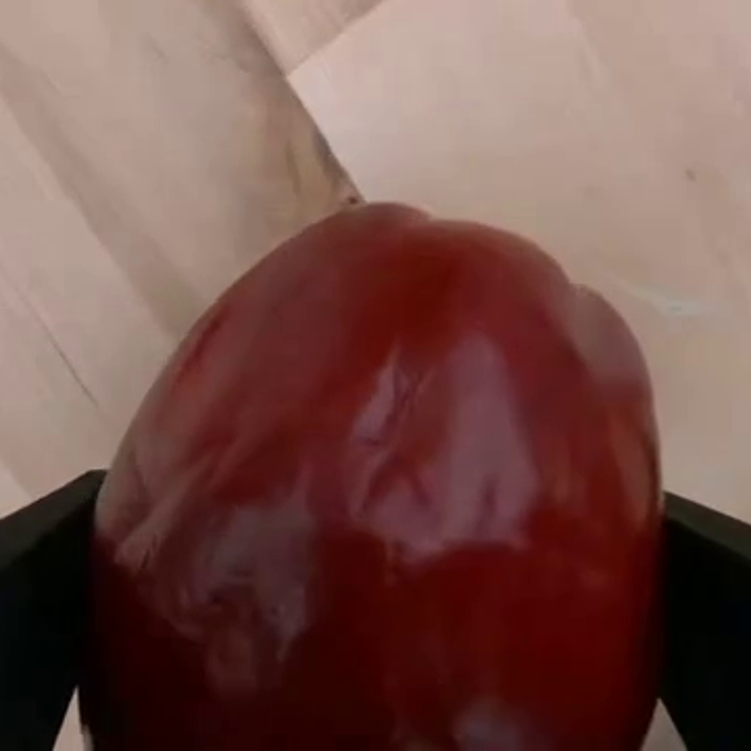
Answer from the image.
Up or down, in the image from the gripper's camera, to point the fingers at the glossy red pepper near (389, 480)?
up

